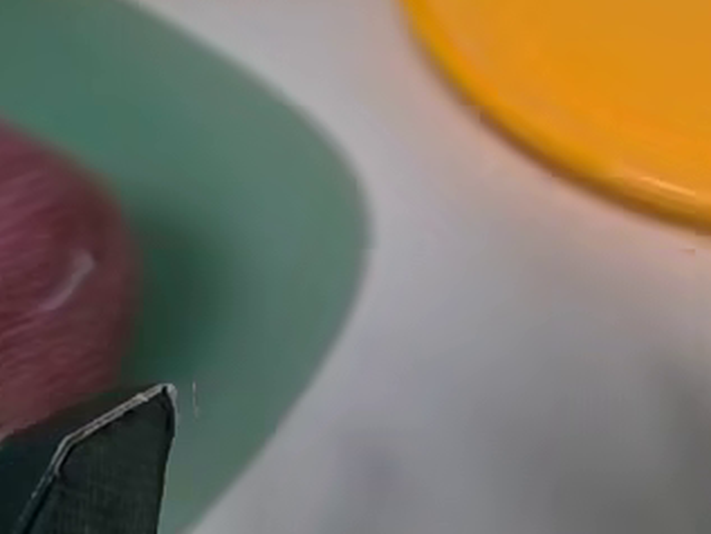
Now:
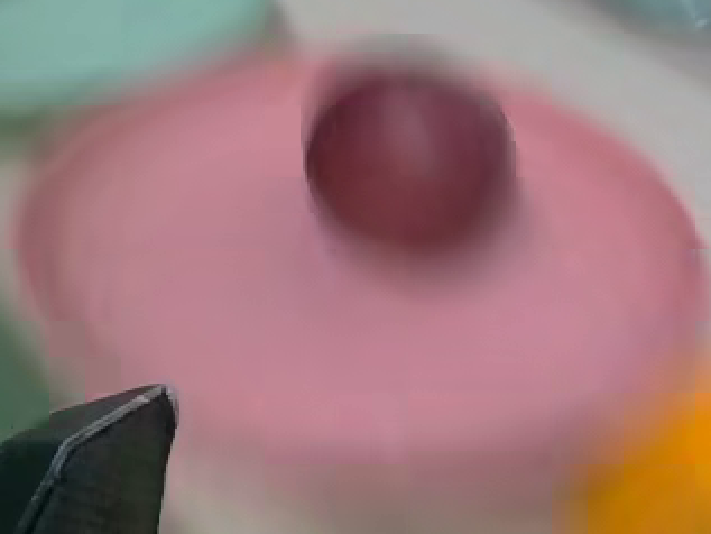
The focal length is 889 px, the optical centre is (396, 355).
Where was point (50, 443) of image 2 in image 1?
on the gripper
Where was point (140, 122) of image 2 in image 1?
out of view
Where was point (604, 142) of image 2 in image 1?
out of view
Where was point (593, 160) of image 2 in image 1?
out of view
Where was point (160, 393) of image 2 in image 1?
on the gripper
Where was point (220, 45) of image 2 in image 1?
out of view
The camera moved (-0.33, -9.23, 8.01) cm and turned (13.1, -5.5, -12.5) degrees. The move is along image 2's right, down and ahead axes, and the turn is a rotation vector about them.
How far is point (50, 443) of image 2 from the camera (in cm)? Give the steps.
Match in image 1: it moves with the camera, so can't triangulate
Estimated depth ≈ 7.6 cm
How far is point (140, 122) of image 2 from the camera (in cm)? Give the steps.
Match in image 1: out of view, so can't triangulate
Estimated depth ≈ 29.2 cm
